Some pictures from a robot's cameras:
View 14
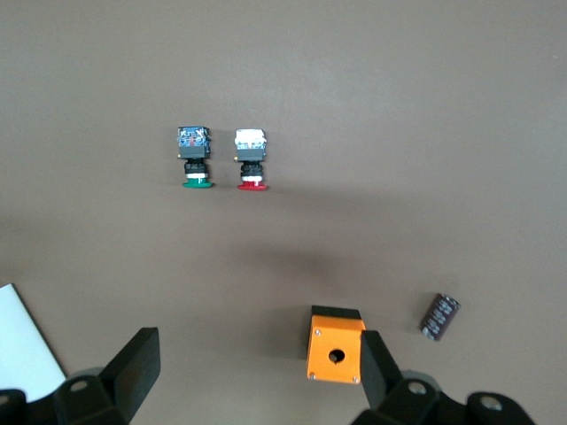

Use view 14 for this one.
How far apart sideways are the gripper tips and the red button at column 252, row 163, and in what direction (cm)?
3.0 left
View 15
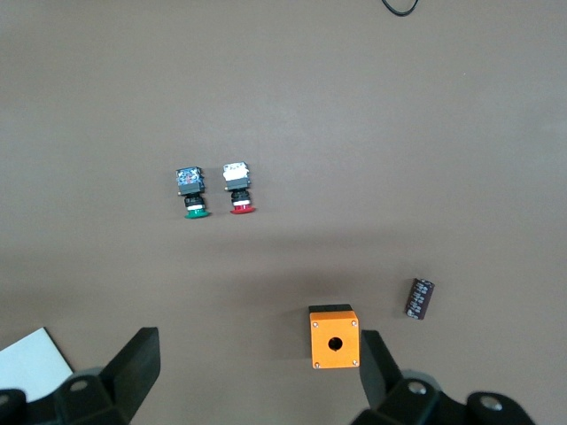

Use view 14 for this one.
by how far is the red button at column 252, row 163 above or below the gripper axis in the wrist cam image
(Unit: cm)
9.1 up
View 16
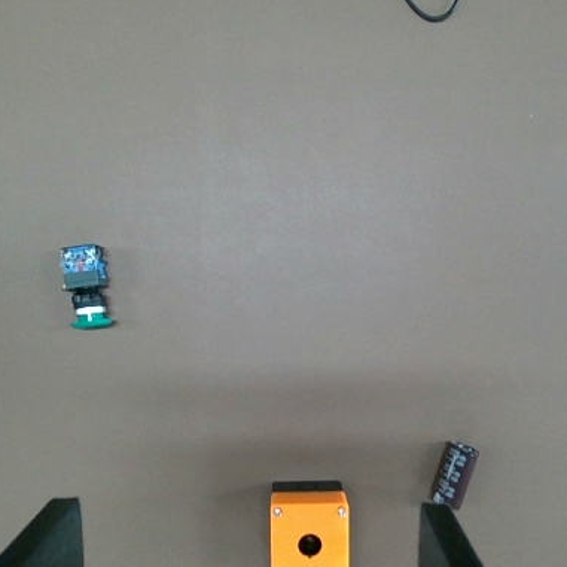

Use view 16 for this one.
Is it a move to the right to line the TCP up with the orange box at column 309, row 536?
yes
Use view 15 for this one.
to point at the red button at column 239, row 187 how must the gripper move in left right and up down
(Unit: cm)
5.7 left, 5.8 up
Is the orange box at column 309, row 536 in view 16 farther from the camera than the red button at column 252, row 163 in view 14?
yes
